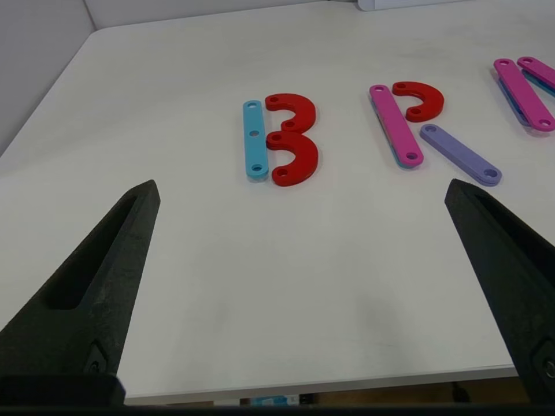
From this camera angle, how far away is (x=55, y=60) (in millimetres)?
511

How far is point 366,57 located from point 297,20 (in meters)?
0.166

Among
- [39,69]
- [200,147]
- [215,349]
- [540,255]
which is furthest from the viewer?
[39,69]

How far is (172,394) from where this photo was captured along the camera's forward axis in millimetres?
212

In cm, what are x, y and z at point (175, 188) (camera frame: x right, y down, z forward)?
(-9.0, -1.7, 32.9)

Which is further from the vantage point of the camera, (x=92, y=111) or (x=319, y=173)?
(x=92, y=111)

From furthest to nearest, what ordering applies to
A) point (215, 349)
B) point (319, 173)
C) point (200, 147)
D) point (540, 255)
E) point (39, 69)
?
1. point (39, 69)
2. point (200, 147)
3. point (319, 173)
4. point (215, 349)
5. point (540, 255)

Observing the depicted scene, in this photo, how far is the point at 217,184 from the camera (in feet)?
1.073

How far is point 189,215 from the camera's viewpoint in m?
0.305

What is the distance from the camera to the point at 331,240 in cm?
27.5

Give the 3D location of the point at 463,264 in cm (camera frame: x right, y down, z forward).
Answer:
(12.4, 3.8, 25.0)

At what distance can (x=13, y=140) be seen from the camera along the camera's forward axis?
0.411m

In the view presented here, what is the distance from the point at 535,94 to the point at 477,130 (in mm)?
73

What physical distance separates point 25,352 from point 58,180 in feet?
1.102

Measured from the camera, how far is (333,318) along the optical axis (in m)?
0.233

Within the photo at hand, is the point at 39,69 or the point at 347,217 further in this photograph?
the point at 39,69

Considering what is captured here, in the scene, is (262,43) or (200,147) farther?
(262,43)

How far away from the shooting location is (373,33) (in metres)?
0.504

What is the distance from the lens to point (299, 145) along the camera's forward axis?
0.338m

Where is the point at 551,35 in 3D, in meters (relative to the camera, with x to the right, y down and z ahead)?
(0.333, -0.210, 0.450)

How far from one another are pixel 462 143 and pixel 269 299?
0.712 ft

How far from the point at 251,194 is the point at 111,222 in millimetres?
216

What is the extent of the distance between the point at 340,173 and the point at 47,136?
1.072 feet
